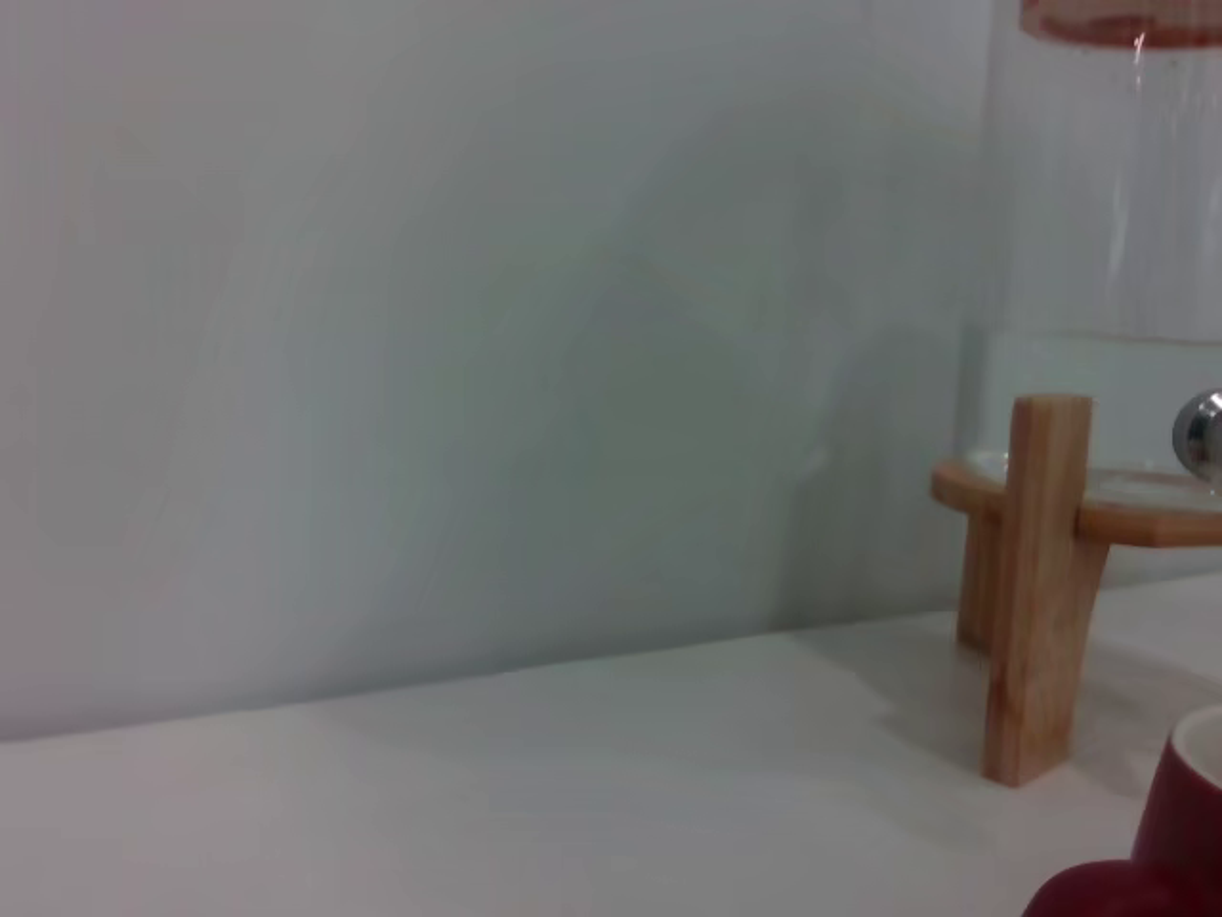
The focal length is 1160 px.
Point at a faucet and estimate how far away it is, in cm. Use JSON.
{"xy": [1203, 436], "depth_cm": 40.1}
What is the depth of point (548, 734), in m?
0.453
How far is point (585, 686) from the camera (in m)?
0.505
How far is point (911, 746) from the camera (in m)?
0.457
